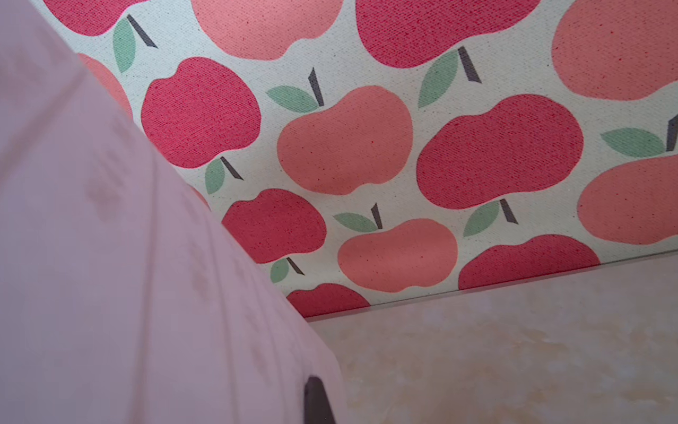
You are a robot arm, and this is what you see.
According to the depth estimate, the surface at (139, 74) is 17.9 inches from the camera.
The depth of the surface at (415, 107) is 17.5 inches.
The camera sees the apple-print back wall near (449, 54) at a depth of 16.0 inches.
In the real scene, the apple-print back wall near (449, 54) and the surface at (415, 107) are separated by 2.6 inches, point to point.
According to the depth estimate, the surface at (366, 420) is 19.6 inches from the camera.
